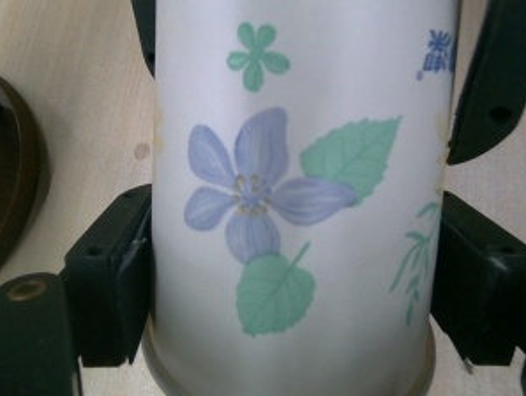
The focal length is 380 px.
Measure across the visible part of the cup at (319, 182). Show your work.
Physical size ≈ 4.5 cm
Edges: (154, 177), (440, 187)
Apparent size = sqrt((440 - 154)^2 + (187 - 177)^2) = 286 px
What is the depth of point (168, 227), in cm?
6.2
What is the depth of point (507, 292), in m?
0.06
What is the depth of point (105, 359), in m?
0.07
